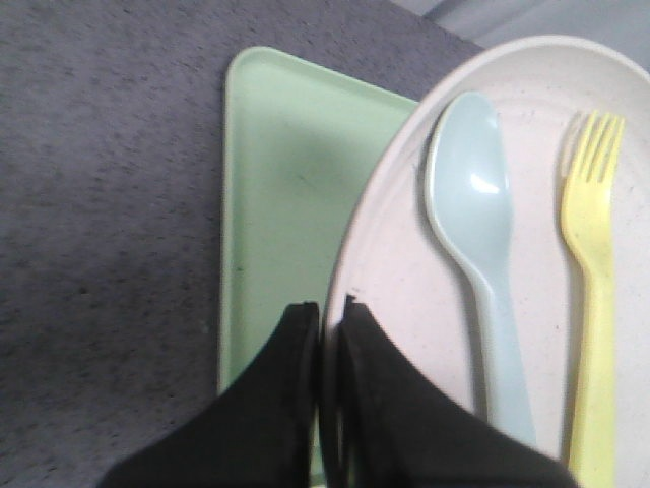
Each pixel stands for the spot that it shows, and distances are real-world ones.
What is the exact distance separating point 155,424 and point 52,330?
2.52 inches

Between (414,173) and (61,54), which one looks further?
(61,54)

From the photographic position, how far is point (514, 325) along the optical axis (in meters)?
0.17

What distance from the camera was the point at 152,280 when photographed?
25.5cm

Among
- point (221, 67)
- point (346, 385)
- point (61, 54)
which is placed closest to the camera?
point (346, 385)

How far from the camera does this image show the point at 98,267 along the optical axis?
0.24m

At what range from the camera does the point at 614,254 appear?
20.2 centimetres

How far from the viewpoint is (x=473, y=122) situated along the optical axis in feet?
0.53

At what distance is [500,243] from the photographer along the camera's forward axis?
167 millimetres

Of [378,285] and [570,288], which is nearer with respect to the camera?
[378,285]

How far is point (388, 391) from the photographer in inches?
3.11

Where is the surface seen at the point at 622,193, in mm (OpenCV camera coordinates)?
(120, -11, 203)

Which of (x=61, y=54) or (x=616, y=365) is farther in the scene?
(x=61, y=54)

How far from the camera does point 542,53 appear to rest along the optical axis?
15.9 centimetres

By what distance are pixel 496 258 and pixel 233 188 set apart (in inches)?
6.84

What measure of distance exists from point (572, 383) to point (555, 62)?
115mm

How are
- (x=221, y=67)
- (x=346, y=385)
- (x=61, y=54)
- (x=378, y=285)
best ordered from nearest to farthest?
(x=346, y=385), (x=378, y=285), (x=61, y=54), (x=221, y=67)

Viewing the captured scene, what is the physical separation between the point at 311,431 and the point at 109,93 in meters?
0.24

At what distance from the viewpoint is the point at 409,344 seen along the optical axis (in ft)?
0.49

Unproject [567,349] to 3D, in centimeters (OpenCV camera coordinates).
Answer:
(8.9, 4.7, 18.5)

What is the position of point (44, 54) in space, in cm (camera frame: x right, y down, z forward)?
(-14.4, -8.5, 25.6)

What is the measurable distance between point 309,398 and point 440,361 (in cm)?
7.2

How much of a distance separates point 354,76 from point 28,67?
23.0 centimetres
